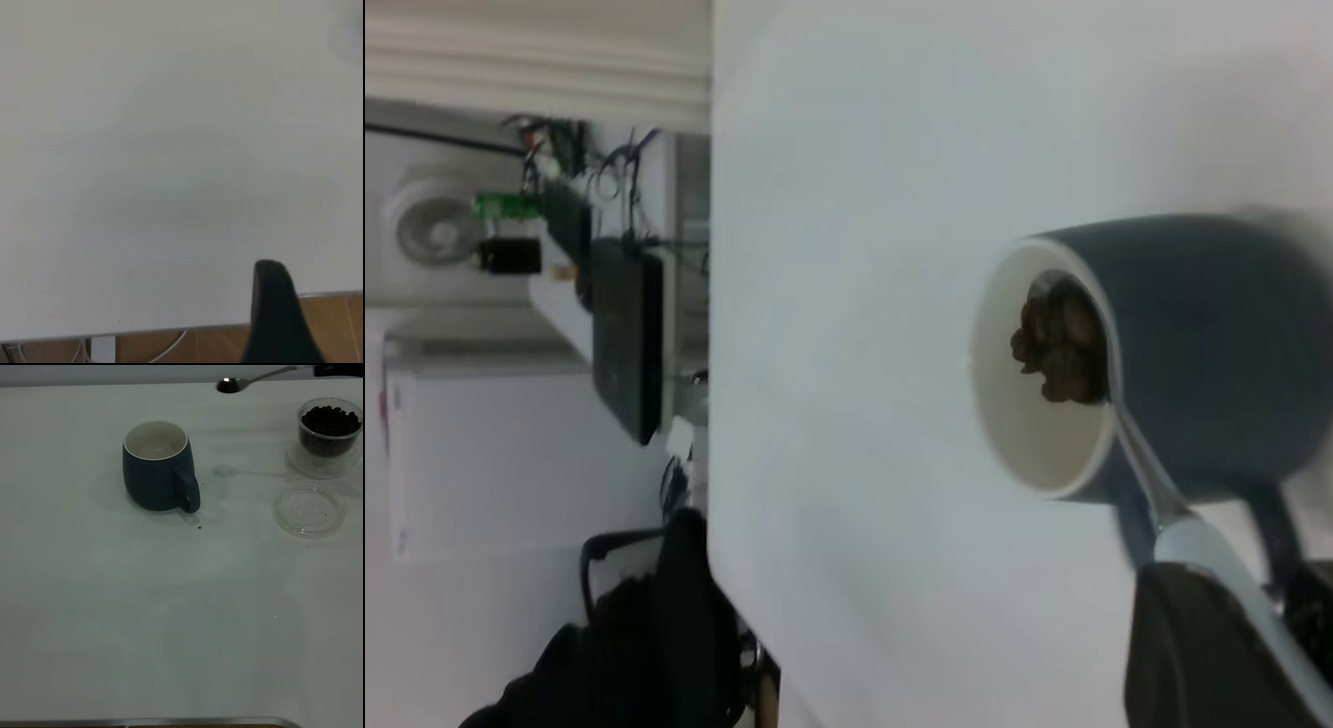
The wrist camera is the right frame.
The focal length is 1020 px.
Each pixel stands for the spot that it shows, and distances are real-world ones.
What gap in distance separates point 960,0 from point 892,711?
390 mm

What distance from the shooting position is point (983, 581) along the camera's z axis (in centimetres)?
49.7

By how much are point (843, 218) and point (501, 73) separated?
34.9cm

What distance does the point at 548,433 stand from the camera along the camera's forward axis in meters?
2.776

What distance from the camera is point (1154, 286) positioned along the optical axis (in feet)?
0.902

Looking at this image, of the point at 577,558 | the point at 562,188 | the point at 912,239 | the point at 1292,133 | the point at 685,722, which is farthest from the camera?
the point at 577,558

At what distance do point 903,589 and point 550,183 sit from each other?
62.94 inches

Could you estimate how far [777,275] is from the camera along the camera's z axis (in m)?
0.723

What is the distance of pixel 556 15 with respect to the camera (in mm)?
800

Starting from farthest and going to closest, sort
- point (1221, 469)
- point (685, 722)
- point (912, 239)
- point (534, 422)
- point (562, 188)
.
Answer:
point (534, 422)
point (685, 722)
point (562, 188)
point (912, 239)
point (1221, 469)

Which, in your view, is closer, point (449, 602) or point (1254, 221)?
point (1254, 221)

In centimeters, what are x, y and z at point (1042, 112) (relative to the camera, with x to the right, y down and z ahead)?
(8.1, -10.5, 43.3)

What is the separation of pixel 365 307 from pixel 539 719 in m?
1.150

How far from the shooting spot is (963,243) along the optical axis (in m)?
0.495

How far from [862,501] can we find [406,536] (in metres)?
2.429

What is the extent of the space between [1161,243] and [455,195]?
246.5 centimetres

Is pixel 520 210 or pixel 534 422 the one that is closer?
pixel 520 210

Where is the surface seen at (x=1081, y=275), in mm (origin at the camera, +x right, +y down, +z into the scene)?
(63, -24, 278)

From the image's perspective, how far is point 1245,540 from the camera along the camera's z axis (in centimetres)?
34.4

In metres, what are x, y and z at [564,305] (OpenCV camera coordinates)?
(-0.525, -0.108, 1.900)

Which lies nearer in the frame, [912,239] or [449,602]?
[912,239]

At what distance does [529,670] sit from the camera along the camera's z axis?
3.078 m

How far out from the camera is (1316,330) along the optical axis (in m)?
0.289
